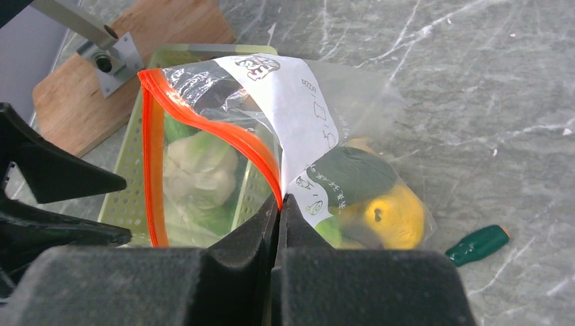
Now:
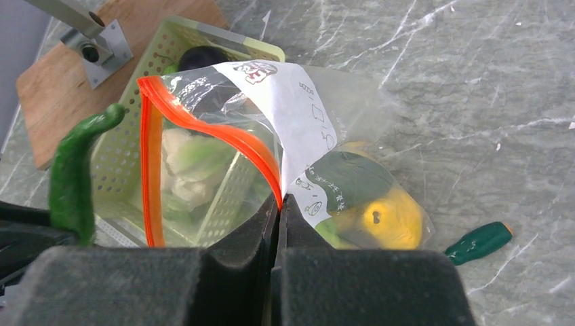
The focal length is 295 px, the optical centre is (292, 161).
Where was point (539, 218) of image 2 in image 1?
[536, 221]
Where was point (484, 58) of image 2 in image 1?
[480, 68]
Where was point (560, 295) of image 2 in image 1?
[558, 297]
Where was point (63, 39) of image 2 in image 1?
[79, 50]
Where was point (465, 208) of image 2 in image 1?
[463, 211]
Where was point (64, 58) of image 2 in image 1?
[79, 68]
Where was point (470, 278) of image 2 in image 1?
[469, 281]
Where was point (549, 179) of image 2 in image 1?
[545, 184]
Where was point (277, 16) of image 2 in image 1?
[282, 29]
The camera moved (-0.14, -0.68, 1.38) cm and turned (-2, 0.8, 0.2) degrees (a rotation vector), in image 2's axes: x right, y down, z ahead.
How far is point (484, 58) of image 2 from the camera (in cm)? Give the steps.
In image 1: (480, 68)
Lens distortion: small
Corrected for the turn = (480, 68) rotated by (2, -0.8, -0.2) degrees = (476, 57)
Parallax in x = 476 - 484 = -8 px, too small to triangulate
Estimated depth: about 35.4 cm
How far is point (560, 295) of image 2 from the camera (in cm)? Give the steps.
In image 1: (558, 297)
Lens distortion: small
Corrected for the turn = (558, 297) rotated by (2, -0.8, -0.2) degrees = (547, 282)
Parallax in x = 547 - 560 = -13 px
Pixels from centre = 547 - 292 = 255 px
Depth = (focal length * move right - pixels from centre * move ahead) / parallax = (295 * (-0.14) - 255 * 1.38) / (-13) = (-41.3 - 351.9) / (-13) = -393.2 / (-13) = 30.2 cm
